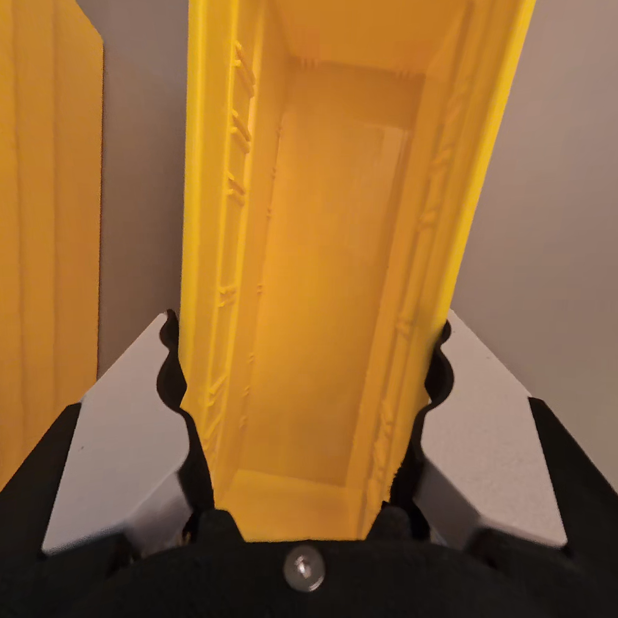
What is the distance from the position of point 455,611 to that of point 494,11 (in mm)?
162

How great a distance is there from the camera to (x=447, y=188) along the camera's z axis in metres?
0.130

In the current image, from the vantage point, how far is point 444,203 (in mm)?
130

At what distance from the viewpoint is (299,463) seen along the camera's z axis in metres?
0.226

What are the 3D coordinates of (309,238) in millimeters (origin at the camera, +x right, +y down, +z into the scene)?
(1, -41, 205)

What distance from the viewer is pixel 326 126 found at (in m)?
0.195

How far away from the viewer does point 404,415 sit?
136mm

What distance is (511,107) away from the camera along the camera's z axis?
0.723 ft

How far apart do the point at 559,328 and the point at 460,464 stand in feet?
0.768

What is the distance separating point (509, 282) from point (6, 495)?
0.270 meters

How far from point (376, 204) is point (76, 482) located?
0.184 m

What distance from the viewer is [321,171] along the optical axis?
7.82 inches

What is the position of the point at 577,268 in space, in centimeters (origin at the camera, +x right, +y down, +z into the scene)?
(18.7, -2.8, 23.9)

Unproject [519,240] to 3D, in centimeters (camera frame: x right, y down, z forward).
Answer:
(14.3, -4.5, 23.4)

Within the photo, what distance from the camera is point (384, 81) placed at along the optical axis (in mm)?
189

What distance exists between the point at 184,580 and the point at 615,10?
1.109 feet

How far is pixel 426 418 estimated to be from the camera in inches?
3.06
